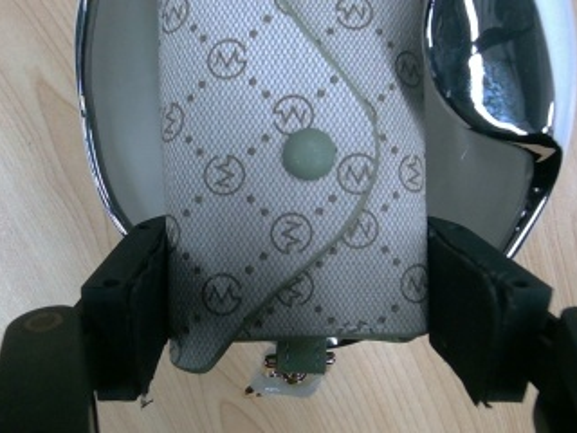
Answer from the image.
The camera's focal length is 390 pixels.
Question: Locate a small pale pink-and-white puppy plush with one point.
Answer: The camera can't see the small pale pink-and-white puppy plush from here.

Question: Find the depth of point (332, 271). (in millimeters) Reply in plain English.
Answer: Point (332, 271) sits about 75 millimeters away.

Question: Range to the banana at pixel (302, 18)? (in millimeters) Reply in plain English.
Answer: I can't tell, because I don't see any banana.

